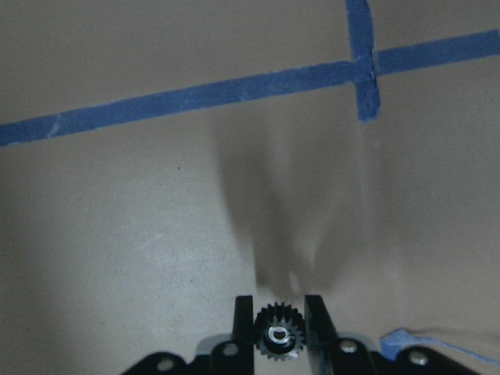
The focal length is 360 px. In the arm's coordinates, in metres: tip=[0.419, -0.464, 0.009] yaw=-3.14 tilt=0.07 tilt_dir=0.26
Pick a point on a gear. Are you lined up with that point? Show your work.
Gear: at (280, 326)
Going straight down, the gripper lands at: (278, 318)
Offset right in the picture ≈ 0.000 m
Offset up in the picture ≈ 0.007 m (measured parallel to the ground, though from here the point appears below the landing spot)
Picture right, in the arm's axes = (cos(yaw), sin(yaw)) = (cos(-3.14), sin(-3.14)) = (-1.000, -0.002)
Picture up, in the arm's axes = (-sin(yaw), cos(yaw)) = (0.002, -1.000)
Move = offset right × picture right + offset up × picture up = 0.000 × (-1.000, -0.002) + 0.007 × (0.002, -1.000) = (0.000, -0.007) m
Target = tip + move = (0.419, -0.464) + (0.000, -0.007) = (0.419, -0.471) m
Length of the move = √(0.000² + (-0.007)²) = 0.007 m
Lined up (within 0.02 m)? 0.007 < 0.02, so yes
